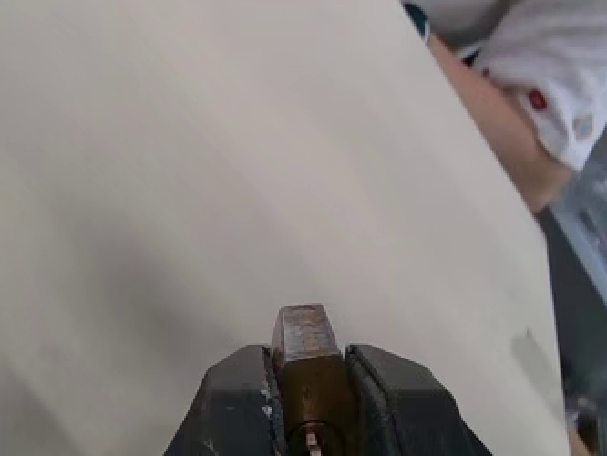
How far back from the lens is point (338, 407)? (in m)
0.091 meters.

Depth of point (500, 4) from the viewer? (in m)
0.721 meters.

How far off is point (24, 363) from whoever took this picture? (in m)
0.106 meters.

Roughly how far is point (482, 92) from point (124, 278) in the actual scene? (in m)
0.584 meters.

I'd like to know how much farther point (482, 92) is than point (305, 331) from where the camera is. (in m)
0.565 meters.

